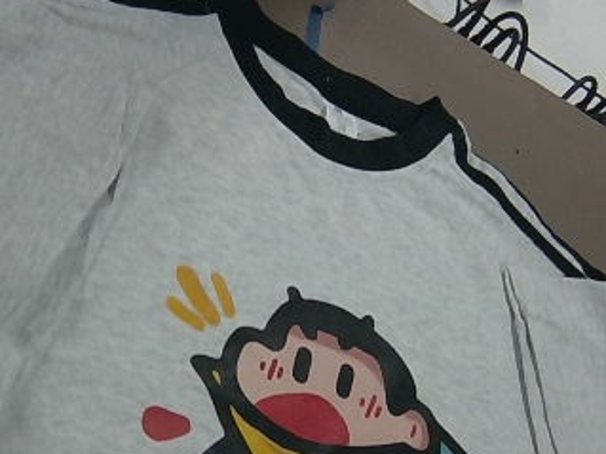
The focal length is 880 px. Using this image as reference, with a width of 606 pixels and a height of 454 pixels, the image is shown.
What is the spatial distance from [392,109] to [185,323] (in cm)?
22.7

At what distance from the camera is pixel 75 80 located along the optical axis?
0.41 m

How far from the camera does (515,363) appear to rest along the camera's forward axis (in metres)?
0.54

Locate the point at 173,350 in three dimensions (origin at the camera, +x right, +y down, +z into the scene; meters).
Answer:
(-0.057, 0.055, 0.389)

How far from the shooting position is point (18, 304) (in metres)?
0.35

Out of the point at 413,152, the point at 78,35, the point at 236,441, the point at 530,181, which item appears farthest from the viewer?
the point at 530,181

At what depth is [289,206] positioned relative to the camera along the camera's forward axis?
472mm

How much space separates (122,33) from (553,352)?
32.7 cm

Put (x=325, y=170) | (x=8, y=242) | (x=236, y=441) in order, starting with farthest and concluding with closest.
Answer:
(x=325, y=170) → (x=236, y=441) → (x=8, y=242)

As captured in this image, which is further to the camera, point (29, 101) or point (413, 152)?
point (413, 152)

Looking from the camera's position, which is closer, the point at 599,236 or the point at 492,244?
the point at 492,244

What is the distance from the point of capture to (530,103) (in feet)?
2.22

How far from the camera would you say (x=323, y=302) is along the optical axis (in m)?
0.46

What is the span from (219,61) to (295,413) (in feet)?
0.63

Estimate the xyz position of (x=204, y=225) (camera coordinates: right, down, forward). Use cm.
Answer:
(-4.8, -0.1, 43.0)

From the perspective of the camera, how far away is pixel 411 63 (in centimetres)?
59.8

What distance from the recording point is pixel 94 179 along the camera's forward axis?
1.301 feet

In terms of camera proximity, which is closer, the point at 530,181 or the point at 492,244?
the point at 492,244

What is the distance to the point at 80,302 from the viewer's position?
1.211 feet

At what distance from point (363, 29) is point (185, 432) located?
30.8 centimetres

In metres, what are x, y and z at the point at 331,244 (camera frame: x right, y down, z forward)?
(0.015, 0.009, 0.481)

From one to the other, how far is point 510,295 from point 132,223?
0.27 metres

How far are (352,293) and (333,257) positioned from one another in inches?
0.87
